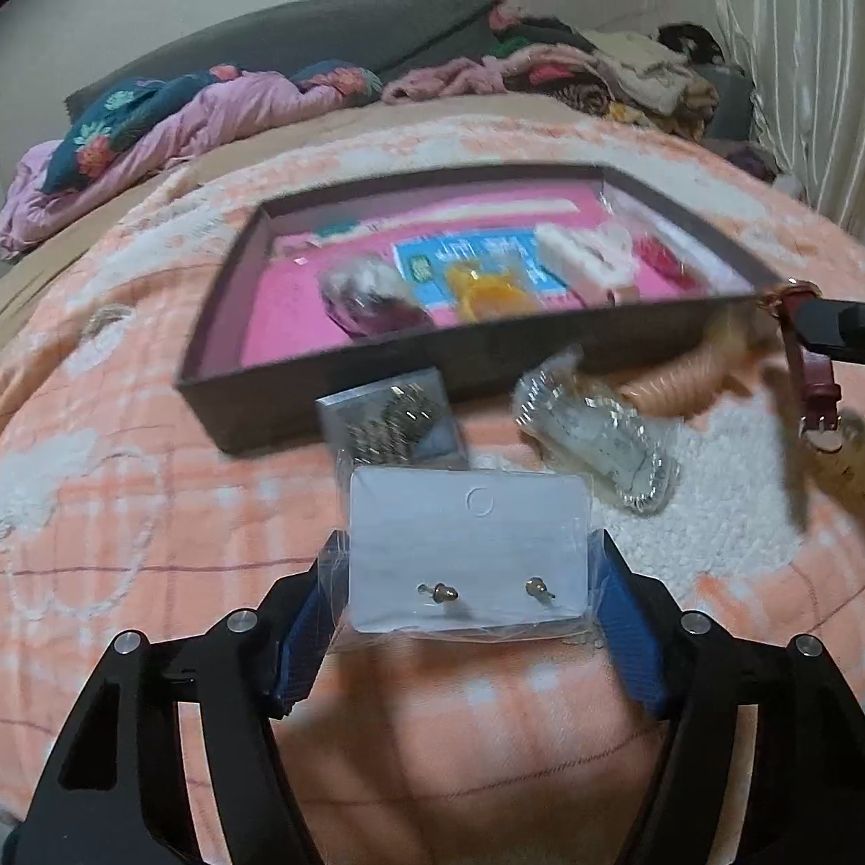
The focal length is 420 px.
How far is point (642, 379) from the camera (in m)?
0.170
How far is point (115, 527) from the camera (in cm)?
13.0
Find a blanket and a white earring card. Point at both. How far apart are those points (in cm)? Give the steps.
Blanket: at (461, 758), depth ≈ 9.5 cm
White earring card: at (503, 542), depth ≈ 9.8 cm
Gap across the image ≈ 6.8 cm
Depth gap = 9.8 - 9.5 = 0.3 cm
Straight-line distance = √(gap across the image² + depth gap²) = √(6.8² + 0.3²) = 6.8 cm
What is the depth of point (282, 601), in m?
0.081
